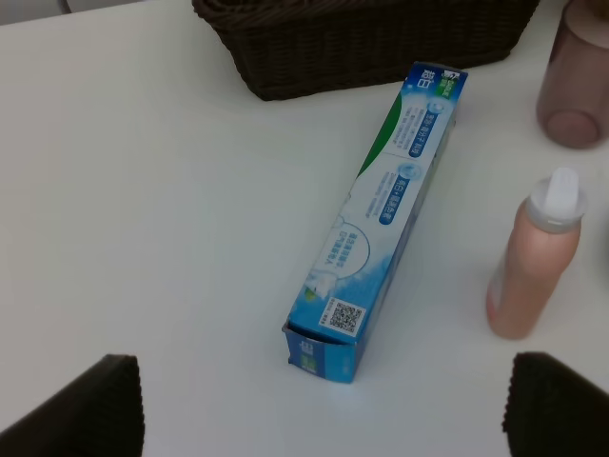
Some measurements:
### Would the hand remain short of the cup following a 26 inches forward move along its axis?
No.

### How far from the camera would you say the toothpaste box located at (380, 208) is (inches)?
~14.0 inches.

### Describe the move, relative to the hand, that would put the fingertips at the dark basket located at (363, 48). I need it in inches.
1.6 inches right, 1.2 inches up and 15.1 inches forward.

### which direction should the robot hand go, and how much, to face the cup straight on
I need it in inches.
7.3 inches right and 0.3 inches up.

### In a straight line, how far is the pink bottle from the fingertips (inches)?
~8.1 inches.

